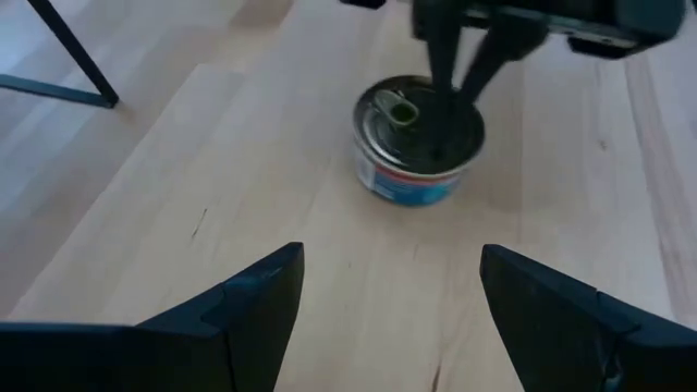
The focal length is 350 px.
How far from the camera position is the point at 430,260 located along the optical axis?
225mm

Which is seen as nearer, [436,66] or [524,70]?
[436,66]

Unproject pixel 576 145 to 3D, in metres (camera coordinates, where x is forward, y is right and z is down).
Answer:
(0.280, 0.180, -0.043)

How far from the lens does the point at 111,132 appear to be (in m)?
0.26

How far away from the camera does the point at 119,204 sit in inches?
9.22

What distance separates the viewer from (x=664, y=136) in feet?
0.95

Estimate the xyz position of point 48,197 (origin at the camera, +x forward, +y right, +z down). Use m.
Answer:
(0.234, -0.203, -0.001)

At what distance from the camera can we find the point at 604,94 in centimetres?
31.2

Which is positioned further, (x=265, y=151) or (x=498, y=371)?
(x=265, y=151)

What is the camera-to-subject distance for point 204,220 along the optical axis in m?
0.23

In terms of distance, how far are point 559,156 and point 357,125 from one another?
0.542 ft

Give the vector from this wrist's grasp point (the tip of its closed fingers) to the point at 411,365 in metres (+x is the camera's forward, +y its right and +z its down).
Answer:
(0.084, 0.023, 0.072)

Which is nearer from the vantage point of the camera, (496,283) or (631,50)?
(496,283)

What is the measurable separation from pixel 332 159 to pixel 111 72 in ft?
0.68

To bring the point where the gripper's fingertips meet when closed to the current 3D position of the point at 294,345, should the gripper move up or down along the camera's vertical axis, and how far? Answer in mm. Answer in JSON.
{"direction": "down", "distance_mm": 62}

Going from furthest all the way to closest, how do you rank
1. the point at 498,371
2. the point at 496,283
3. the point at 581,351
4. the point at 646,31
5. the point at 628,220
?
1. the point at 628,220
2. the point at 498,371
3. the point at 646,31
4. the point at 496,283
5. the point at 581,351

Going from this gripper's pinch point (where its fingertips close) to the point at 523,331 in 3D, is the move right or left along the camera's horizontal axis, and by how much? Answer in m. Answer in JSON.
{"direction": "right", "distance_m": 0.028}

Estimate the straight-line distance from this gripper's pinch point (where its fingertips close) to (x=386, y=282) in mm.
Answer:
112

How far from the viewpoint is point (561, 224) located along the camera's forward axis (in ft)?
0.80

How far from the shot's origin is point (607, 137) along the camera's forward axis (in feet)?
0.94

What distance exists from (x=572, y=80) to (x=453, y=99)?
7.25 inches

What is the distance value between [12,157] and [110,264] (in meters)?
0.12

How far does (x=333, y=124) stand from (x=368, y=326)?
6.08 inches

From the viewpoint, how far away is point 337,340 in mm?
198

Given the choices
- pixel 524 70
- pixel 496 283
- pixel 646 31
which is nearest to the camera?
pixel 496 283

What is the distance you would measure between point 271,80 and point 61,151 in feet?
0.54

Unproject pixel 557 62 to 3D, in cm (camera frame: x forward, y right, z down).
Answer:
(33.1, 19.4, -13.0)
